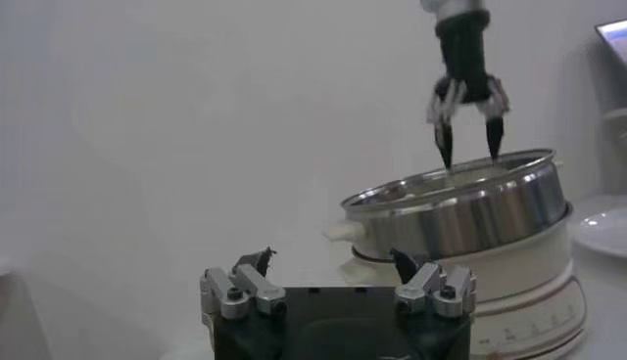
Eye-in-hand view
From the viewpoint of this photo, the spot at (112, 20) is 649 millimeters away.
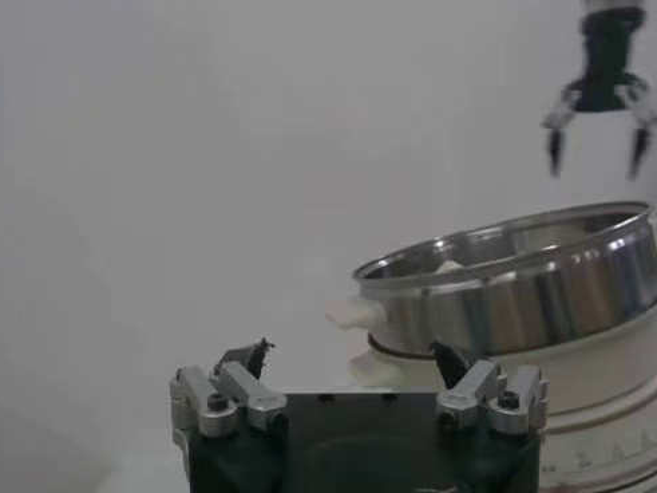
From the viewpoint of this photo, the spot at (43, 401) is 631 millimeters away.
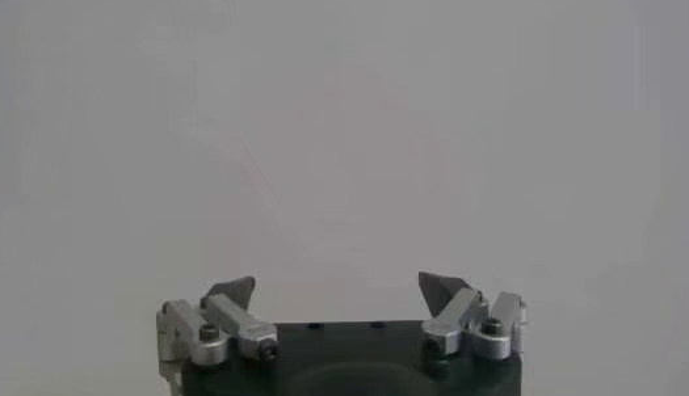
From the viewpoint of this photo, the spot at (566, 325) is 371 millimeters away.
